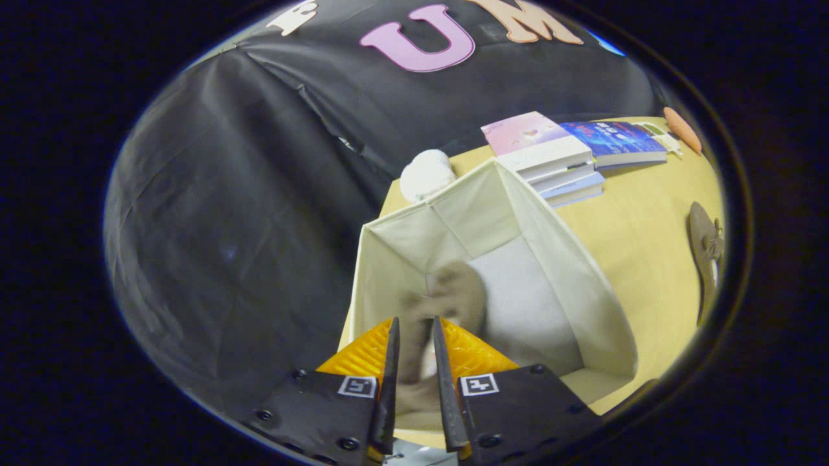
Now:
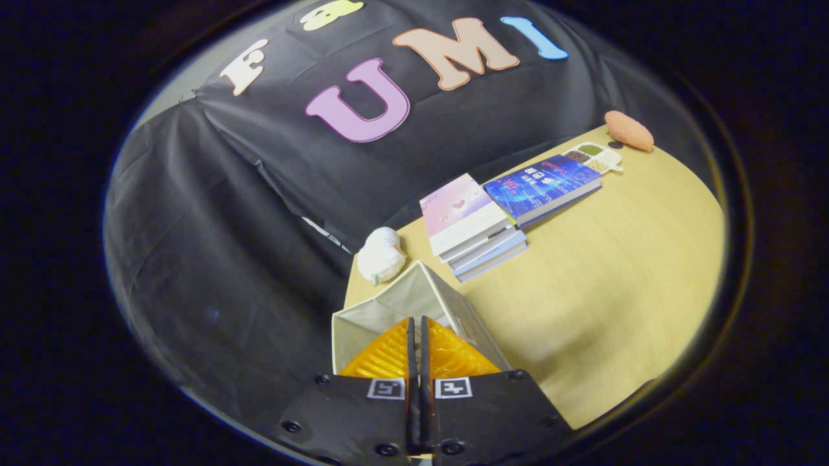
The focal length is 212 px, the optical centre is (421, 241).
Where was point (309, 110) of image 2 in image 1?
[364, 41]
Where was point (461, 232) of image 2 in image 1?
[539, 155]
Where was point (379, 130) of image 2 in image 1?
[439, 63]
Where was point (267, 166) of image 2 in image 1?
[309, 88]
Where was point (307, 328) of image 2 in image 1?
[325, 259]
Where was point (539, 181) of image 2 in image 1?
[613, 134]
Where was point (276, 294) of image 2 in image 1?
[297, 216]
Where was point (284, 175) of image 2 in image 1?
[327, 97]
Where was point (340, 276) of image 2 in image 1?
[373, 205]
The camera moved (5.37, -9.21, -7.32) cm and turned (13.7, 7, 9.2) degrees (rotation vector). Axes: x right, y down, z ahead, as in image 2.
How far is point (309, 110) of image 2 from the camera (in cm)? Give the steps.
Same point in image 1: (364, 41)
Lens distortion: too large to triangulate
Estimated depth ≈ 52.4 cm
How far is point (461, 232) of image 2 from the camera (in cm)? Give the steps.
Same point in image 1: (539, 155)
Lens distortion: too large to triangulate
Estimated depth ≈ 40.6 cm
